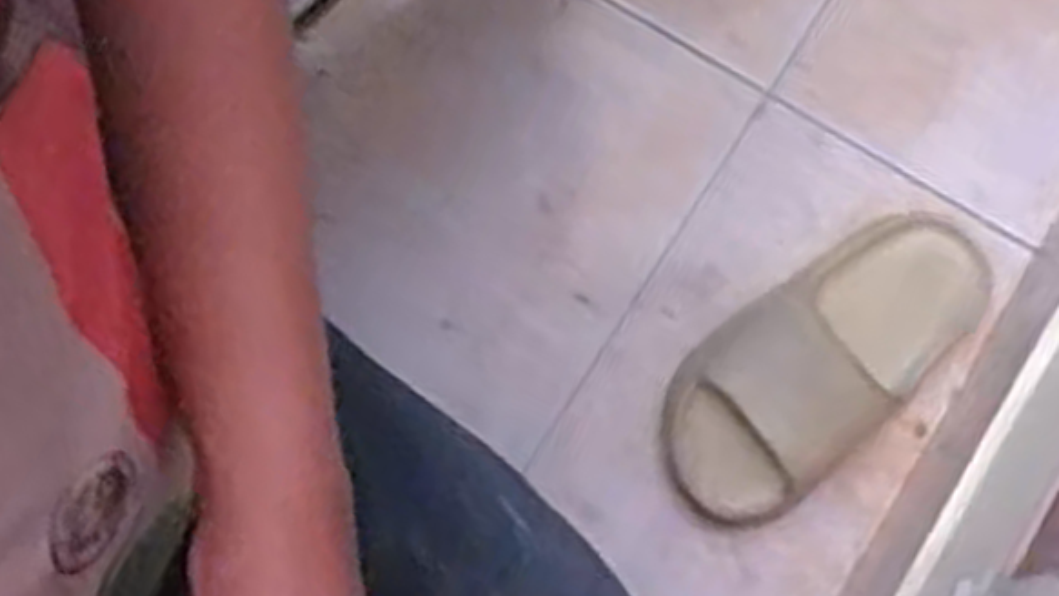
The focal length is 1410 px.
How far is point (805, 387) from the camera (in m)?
0.867
